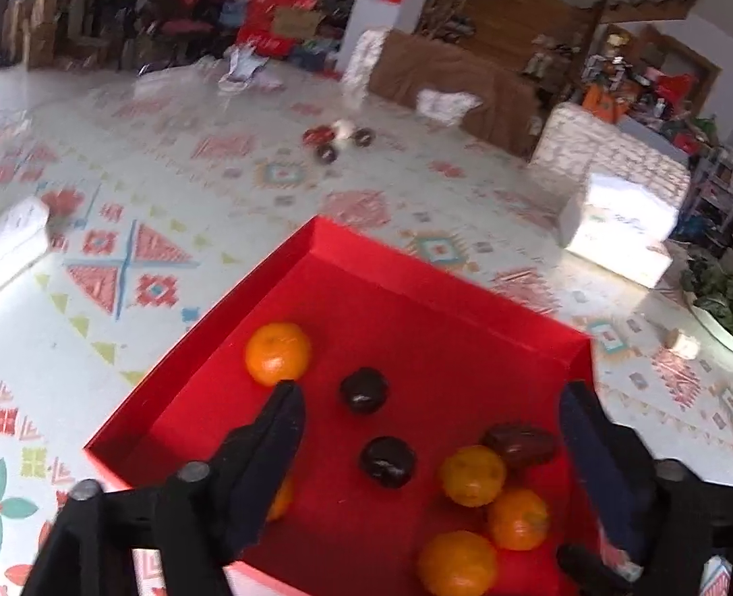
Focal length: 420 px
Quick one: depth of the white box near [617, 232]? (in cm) Looks like 42.3 cm.
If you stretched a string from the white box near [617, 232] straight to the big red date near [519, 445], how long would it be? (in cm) Around 34.5 cm.
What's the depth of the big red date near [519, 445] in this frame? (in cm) It's 20.4 cm away.
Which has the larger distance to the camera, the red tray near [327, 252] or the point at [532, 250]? I think the point at [532, 250].
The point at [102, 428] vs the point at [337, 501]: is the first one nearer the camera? Yes
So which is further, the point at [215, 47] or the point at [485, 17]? The farther one is the point at [485, 17].
